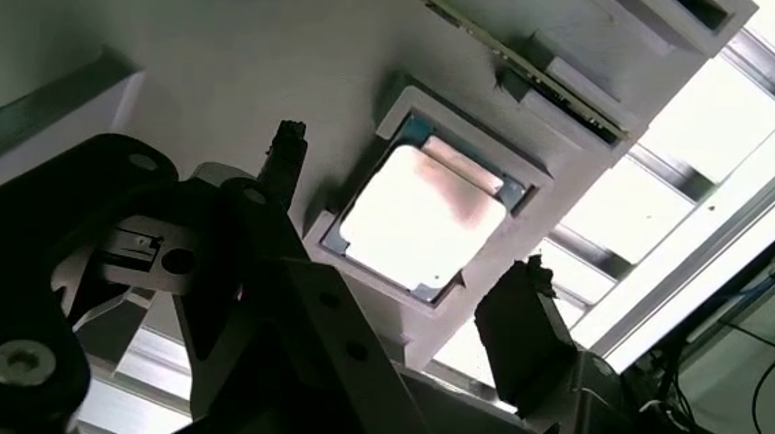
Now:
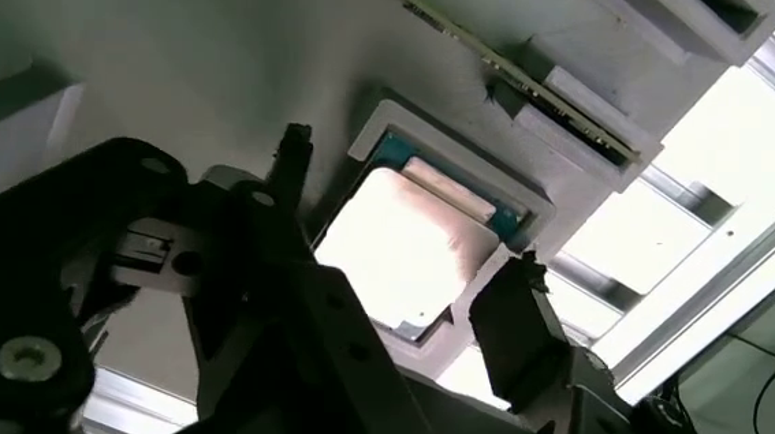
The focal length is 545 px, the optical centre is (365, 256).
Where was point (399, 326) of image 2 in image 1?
[417, 288]
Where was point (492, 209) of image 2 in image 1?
[500, 183]
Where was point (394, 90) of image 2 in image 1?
[415, 78]
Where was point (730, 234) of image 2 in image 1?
[712, 208]
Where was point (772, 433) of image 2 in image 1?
[771, 423]
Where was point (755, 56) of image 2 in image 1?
[731, 50]
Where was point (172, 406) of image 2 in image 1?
hidden
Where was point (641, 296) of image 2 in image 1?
[633, 266]
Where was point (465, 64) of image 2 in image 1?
[477, 56]
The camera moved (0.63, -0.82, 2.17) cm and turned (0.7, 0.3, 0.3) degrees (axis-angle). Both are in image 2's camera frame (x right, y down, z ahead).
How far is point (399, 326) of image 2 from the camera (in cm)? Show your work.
Match in image 1: (417, 288)
Lens distortion: small
Without the rotation = (417, 288) rotated by (-0.7, -0.3, -0.3) degrees = (414, 294)
Disparity in y = 294 - 326 = -32 px
Pixels from centre = 294 - 256 = 38 px
Depth = (focal length × move down - pixels from centre × move ahead) / disparity = (545 × (-0.82) - 38 × 2.17) / (-32) = (-446.9 - 82.46) / (-32) = -529.36 / (-32) = 16.5 cm
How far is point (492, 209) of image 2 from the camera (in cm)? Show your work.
Match in image 1: (500, 183)
Lens distortion: small
Without the rotation = (500, 183) rotated by (-0.7, -0.3, -0.3) degrees = (496, 189)
Disparity in y = 189 - 209 = -20 px
Pixels from centre = 189 - 256 = -67 px
Depth = (focal length × move down - pixels from centre × move ahead) / disparity = (545 × (-0.82) - (-67) × 2.17) / (-20) = (-446.9 - (-145.39)) / (-20) = -301.51 / (-20) = 15.1 cm
